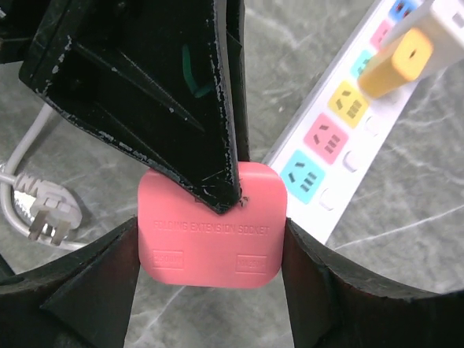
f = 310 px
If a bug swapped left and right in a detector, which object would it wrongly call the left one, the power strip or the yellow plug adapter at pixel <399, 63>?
The yellow plug adapter.
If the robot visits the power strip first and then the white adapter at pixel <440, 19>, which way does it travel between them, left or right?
Right.
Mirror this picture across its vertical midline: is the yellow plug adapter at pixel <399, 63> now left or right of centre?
Left.
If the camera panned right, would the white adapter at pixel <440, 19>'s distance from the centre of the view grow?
No.
